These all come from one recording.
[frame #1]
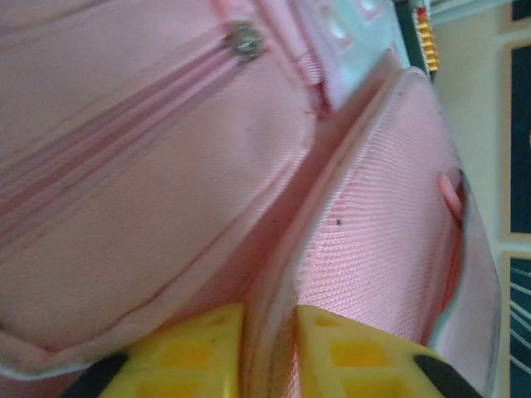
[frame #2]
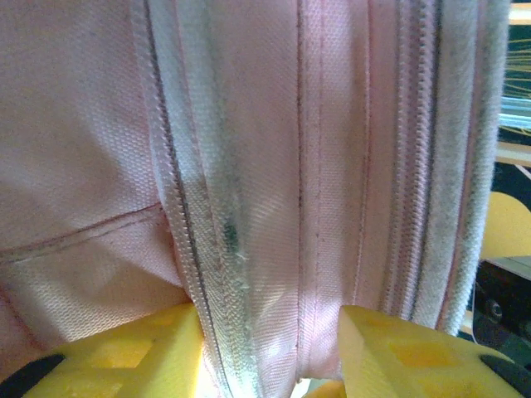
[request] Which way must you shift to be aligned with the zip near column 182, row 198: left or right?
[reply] left
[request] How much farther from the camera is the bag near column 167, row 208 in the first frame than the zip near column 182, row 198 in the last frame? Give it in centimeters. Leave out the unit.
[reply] 2.5
